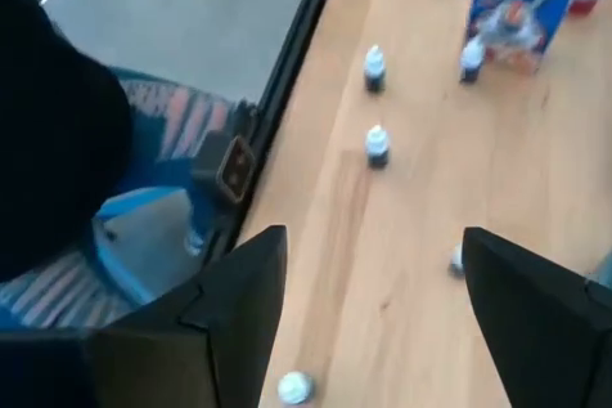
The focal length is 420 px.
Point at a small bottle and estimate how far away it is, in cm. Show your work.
Location: (374, 59)
Endpoints: (374, 45), (374, 92)
Size in the image = 92 − 45 = 47 px
Physical size ≈ 4.4 cm
Depth = focal length × physical size / size in the image = 420 × 4.4 / 47 = 39.3 cm
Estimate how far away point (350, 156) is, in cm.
37.1
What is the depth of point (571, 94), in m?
0.377
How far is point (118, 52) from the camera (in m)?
1.604
